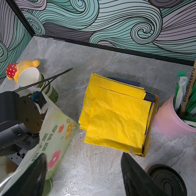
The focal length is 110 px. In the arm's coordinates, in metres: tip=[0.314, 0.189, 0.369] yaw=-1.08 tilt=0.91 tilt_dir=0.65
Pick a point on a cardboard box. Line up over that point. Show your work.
Cardboard box: pixel (149, 140)
Where the gripper would land: (102, 151)
Offset right in the image ≈ 0.156 m
Offset up in the image ≈ 0.030 m
Image right, in the arm's axes = (cos(yaw), sin(yaw)) = (cos(-1.08), sin(-1.08)) = (0.471, -0.882)
Image up, in the arm's axes = (-sin(yaw), cos(yaw)) = (0.882, 0.471)
Move = offset right × image right + offset up × image up = 0.156 × (0.471, -0.882) + 0.030 × (0.882, 0.471) = (0.100, -0.123) m
Target = tip + move = (0.314, 0.189) + (0.100, -0.123) = (0.414, 0.066) m
Length of the move = √(0.100² + (-0.123)²) = 0.159 m
Lined up before moving (within 0.02 m)? 0.159 ≥ 0.02, so no
